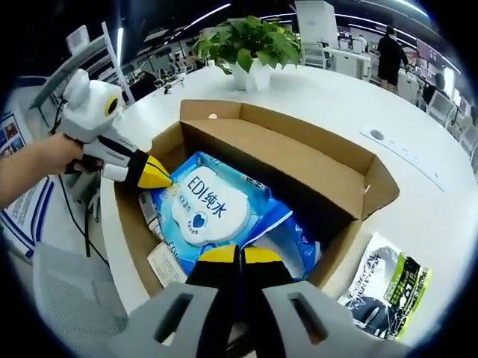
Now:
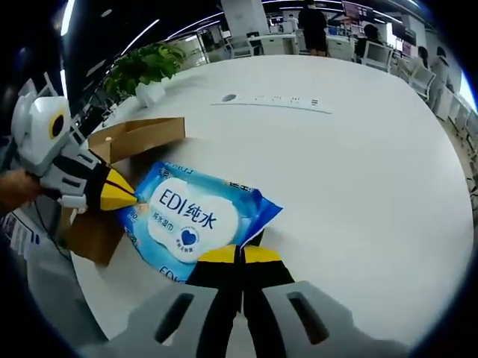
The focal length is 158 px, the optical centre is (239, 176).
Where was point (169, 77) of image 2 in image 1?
[282, 67]
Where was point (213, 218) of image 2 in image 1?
moved
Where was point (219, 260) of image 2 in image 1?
on the gripper
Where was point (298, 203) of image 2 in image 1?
out of view
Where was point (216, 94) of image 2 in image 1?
[357, 119]
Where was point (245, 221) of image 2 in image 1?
moved
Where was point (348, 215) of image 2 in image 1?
out of view
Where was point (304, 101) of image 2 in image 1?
[431, 172]
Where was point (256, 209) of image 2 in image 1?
moved
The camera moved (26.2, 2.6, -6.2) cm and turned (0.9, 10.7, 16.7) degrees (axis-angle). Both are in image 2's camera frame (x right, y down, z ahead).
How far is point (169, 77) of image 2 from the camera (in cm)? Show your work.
Match in image 1: (282, 67)
Lens distortion: too large to triangulate
Depth: about 55.5 cm
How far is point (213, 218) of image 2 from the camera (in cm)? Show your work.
Match in image 1: it moved, so can't triangulate
Depth: about 13.5 cm
